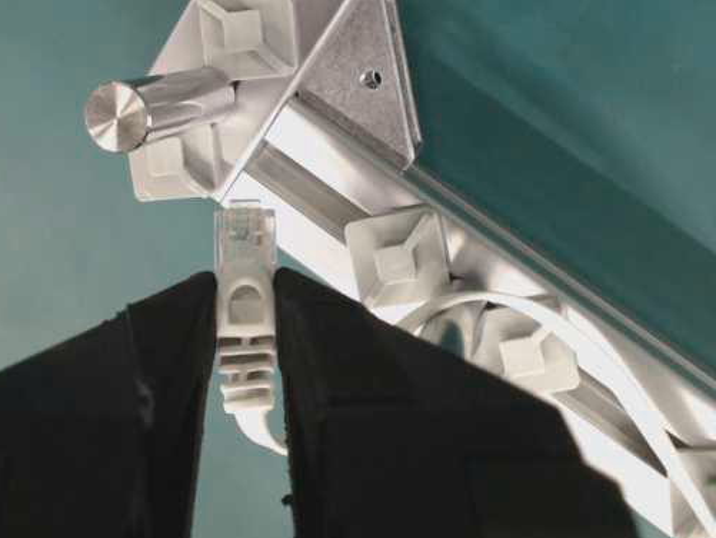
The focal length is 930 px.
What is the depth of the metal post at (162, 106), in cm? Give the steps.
Actual size ~ 1.1 cm
Endpoints: (158, 75), (168, 138)
Size in pixels = sqrt((168 - 158)**2 + (138 - 75)**2) = 64 px
Distance from the camera = focal length * actual size / size in pixels = 930 * 1.1 / 64 = 16.0 cm
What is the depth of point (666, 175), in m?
0.207
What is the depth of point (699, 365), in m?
0.209
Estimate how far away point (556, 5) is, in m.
0.205
